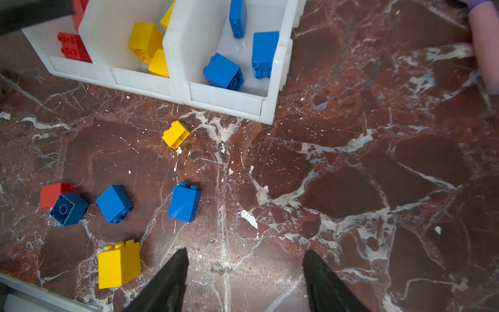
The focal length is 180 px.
To get the tool pointing straight at the yellow brick seen at <175, 134>, which way do I go and by how much in centimeters?

left by 9.0 cm; up by 0.4 cm

whats the distance to the small blue studded plastic brick seen at <70, 206> from the gripper fingers
(Unit: centimeters)

about 29.7 cm

